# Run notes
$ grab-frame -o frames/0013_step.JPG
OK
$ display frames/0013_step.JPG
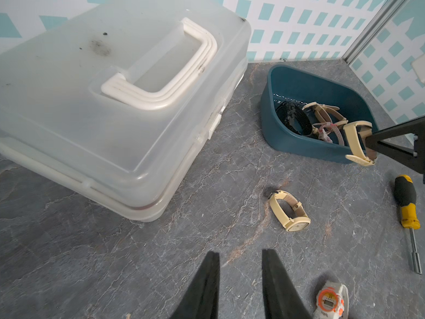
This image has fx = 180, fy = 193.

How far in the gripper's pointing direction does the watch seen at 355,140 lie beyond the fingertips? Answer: 203 mm
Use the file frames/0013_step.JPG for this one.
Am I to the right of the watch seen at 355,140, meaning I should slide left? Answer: no
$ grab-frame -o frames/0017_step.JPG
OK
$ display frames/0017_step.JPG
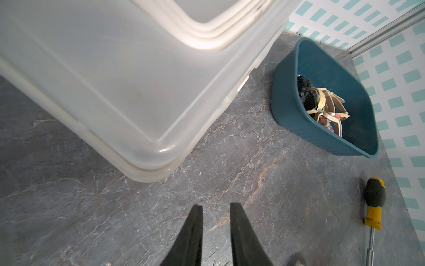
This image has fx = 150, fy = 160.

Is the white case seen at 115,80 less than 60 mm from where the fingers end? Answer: no
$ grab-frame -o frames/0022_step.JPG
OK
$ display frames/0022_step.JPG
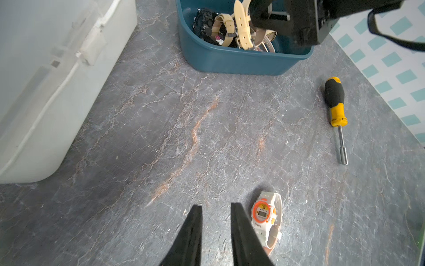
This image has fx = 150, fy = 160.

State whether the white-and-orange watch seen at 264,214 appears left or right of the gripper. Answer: right
